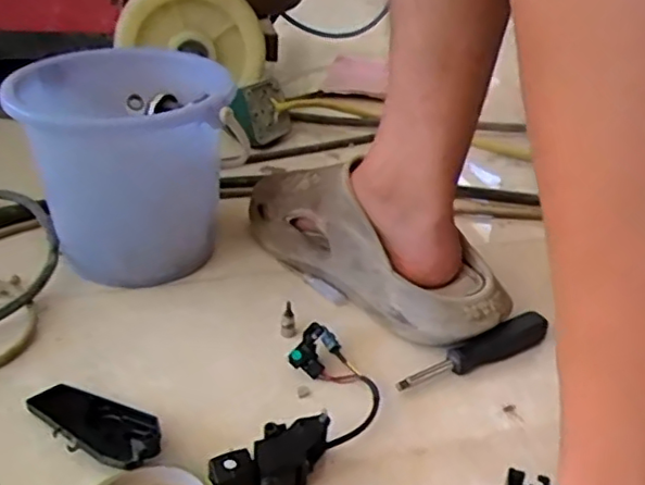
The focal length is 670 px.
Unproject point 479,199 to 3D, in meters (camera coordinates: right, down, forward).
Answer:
(0.178, -0.048, 0.760)

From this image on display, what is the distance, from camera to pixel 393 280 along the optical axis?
55.4cm

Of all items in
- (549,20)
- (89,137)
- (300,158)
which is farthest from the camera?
(300,158)

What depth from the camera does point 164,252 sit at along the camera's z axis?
62.2cm

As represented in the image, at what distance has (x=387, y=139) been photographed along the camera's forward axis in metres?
0.544

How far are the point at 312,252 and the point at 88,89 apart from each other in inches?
10.07

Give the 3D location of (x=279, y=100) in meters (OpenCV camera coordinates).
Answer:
(-0.057, -0.188, 0.898)

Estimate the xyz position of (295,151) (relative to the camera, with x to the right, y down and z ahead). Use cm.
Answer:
(-3.5, -11.8, 87.8)

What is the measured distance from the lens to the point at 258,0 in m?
0.998

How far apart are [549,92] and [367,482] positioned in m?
0.311

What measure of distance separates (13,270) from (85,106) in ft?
0.591

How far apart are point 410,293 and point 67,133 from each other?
29.5 cm

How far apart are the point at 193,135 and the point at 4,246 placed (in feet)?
0.856

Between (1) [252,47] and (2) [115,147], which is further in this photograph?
(1) [252,47]

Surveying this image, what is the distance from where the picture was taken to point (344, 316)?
58.4 cm

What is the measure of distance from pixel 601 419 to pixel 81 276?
1.661ft

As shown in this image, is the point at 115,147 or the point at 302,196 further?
the point at 302,196

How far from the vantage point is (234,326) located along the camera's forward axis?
0.576m

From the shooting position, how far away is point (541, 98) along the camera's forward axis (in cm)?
20.3

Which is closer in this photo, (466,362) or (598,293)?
(598,293)

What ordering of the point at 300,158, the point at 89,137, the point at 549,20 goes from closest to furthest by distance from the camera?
the point at 549,20, the point at 89,137, the point at 300,158

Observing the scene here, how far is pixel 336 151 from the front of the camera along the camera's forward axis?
2.903 feet

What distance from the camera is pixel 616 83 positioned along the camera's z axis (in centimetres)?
18.1
